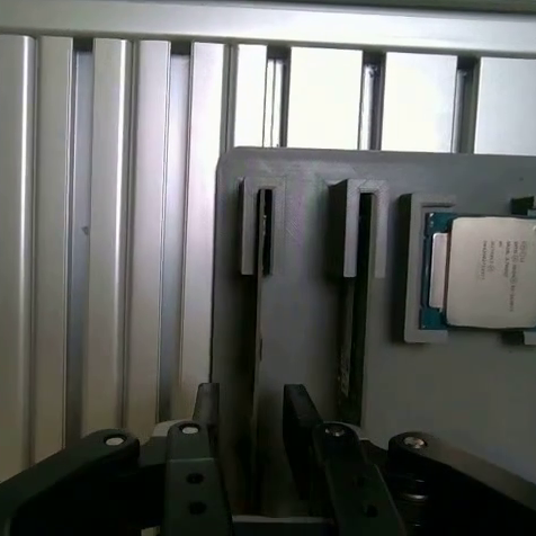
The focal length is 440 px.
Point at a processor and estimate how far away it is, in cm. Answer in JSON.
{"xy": [493, 271], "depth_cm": 16.7}
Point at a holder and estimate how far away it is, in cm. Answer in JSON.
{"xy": [488, 413], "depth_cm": 18.4}
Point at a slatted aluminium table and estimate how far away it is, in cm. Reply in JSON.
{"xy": [27, 278], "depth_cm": 18.8}
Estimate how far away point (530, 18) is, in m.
0.183
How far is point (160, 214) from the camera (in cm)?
18.6
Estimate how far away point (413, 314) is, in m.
0.171
